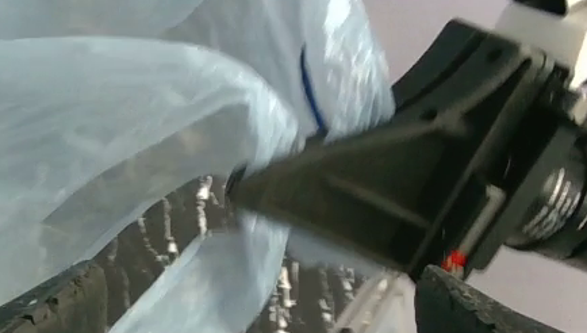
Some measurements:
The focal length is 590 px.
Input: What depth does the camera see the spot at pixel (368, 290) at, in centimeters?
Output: 72.1 centimeters
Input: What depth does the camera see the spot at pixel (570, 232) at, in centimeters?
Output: 25.2 centimeters
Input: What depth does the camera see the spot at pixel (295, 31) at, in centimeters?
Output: 22.8 centimeters
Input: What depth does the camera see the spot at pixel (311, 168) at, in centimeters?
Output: 22.4 centimeters
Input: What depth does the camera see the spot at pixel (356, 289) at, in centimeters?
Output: 68.5 centimeters
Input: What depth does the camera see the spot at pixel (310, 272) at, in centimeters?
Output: 58.3 centimeters
